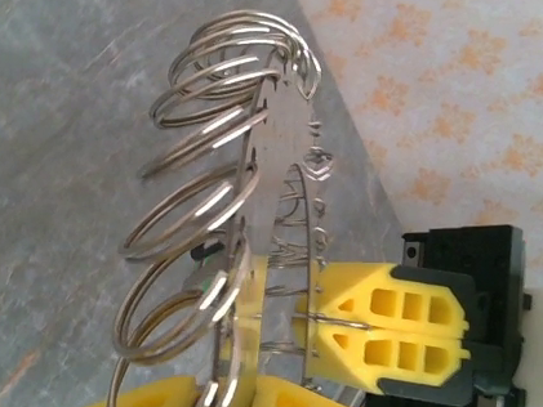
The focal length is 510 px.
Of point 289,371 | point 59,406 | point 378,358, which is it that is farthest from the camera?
point 289,371

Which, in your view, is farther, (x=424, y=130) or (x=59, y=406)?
(x=424, y=130)

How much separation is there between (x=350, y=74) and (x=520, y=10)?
215 mm

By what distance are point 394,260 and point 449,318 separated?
18.45 inches

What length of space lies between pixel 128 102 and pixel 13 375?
0.215m

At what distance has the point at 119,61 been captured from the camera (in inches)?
15.27

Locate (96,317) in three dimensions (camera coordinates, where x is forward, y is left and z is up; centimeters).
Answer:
(30.6, 11.0, -7.2)

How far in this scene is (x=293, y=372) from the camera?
1.450 ft

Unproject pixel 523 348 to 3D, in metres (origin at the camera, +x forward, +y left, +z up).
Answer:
(0.227, -0.106, -0.062)

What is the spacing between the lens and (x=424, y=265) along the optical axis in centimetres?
26.0

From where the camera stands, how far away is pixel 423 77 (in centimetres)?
70.3

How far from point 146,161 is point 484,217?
521mm

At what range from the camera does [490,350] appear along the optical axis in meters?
0.212

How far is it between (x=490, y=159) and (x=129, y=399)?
0.699 metres

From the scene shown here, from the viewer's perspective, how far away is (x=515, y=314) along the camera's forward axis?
222 mm

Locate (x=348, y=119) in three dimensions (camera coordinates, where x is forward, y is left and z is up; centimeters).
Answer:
(68.9, -10.0, 11.1)

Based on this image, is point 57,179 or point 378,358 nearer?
point 378,358

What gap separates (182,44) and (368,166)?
32.8 cm

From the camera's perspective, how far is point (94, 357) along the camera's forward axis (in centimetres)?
29.7

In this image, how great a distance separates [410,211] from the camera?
0.772 meters

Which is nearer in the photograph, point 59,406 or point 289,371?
point 59,406

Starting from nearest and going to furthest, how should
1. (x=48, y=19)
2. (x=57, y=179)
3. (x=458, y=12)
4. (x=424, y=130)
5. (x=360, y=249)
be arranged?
(x=57, y=179), (x=48, y=19), (x=360, y=249), (x=458, y=12), (x=424, y=130)

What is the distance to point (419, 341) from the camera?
7.96 inches
